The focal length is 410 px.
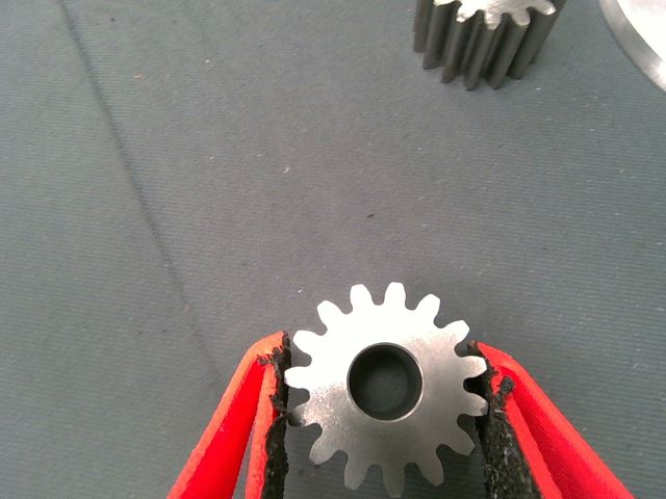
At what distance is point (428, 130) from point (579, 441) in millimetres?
93

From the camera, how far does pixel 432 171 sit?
12.2cm

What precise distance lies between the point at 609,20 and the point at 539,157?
0.06 meters

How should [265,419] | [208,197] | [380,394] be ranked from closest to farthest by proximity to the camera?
[265,419], [380,394], [208,197]

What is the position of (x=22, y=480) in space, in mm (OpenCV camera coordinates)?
(-81, 58, 103)

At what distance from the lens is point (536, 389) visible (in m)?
0.08

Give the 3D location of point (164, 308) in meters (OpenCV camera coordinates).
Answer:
(-0.049, 0.015, 0.114)

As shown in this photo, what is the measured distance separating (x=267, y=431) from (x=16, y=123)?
0.14 metres

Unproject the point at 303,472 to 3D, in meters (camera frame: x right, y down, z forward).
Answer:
(-0.009, 0.054, 0.099)

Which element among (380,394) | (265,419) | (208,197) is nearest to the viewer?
(265,419)

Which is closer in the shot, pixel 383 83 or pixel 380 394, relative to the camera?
pixel 380 394

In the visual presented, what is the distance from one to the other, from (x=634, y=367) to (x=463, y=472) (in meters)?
0.05

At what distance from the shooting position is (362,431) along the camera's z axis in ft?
0.25

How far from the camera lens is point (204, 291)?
11.4 cm

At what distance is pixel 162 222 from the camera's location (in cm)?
12.1

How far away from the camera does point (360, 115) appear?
129 mm

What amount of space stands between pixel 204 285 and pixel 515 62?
116 millimetres

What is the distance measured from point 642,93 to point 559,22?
0.119 ft

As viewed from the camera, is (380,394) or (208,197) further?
(208,197)

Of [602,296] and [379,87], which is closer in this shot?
[602,296]

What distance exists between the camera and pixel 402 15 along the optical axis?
140mm

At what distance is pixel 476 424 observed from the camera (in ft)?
0.30

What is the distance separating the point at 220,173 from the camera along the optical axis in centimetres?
12.5
